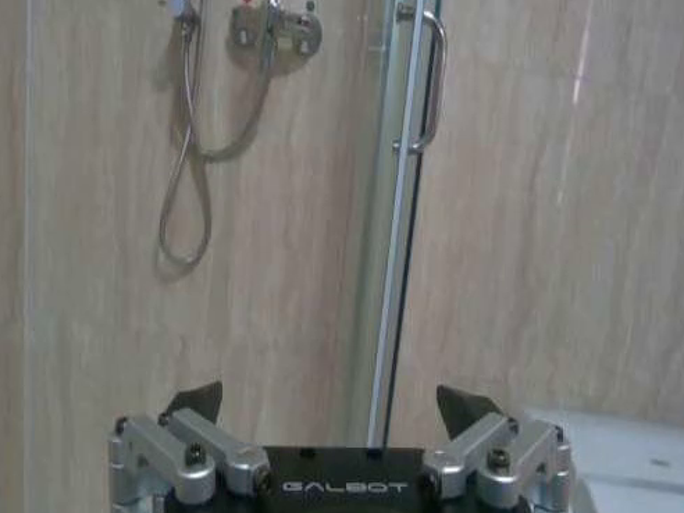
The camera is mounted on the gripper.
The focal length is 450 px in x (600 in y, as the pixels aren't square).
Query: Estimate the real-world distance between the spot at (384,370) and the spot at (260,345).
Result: 0.447m
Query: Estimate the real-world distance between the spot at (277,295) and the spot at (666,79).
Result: 1.014m
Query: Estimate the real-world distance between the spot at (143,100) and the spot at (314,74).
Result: 0.399m
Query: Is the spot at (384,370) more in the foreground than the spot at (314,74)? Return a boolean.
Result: true
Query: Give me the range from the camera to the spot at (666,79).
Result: 1.145m
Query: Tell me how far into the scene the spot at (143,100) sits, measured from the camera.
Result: 1.014m
